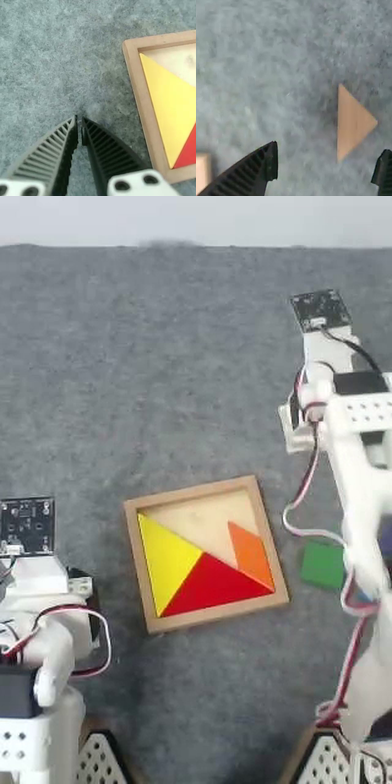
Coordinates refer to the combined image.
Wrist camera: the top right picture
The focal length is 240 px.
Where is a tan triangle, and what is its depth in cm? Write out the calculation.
Pixel: (353, 122)
Endpoints: (337, 122), (377, 123)
Apparent size = sqrt((377 - 337)**2 + (123 - 122)**2) = 40 px
Physical size ~ 2.5 cm
Depth = focal length * physical size / apparent size = 240 * 2.5 / 40 = 15.0 cm
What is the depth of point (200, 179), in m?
0.157
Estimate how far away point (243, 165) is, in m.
0.105
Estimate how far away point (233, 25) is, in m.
0.155
